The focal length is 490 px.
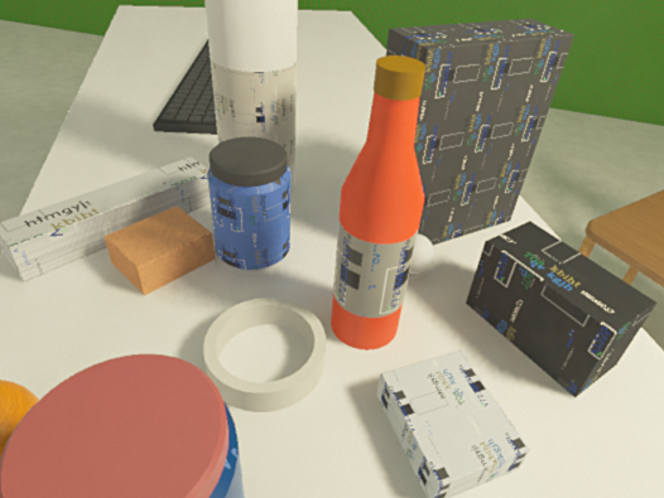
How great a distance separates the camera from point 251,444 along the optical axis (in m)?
0.345

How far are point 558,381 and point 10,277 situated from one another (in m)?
0.486

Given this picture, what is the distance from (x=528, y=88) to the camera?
448 mm

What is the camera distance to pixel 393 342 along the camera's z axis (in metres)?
0.420

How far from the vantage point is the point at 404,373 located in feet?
1.188

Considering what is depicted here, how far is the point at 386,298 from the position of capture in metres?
0.375

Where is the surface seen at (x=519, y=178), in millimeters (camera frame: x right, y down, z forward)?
(207, -78, 527)

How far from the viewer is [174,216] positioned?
1.592ft

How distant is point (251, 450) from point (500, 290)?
23.6cm

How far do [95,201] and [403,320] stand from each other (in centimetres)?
32.0

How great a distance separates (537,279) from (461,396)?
4.34 inches

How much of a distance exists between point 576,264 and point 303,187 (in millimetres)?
328

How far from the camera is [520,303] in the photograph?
40.0 centimetres

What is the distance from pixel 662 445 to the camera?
0.357m

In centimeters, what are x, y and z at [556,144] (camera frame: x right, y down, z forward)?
(120.3, -56.1, 254.5)

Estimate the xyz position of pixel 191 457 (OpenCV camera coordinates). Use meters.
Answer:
(-0.052, 0.078, 0.188)

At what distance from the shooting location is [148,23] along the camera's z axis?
1.089 meters
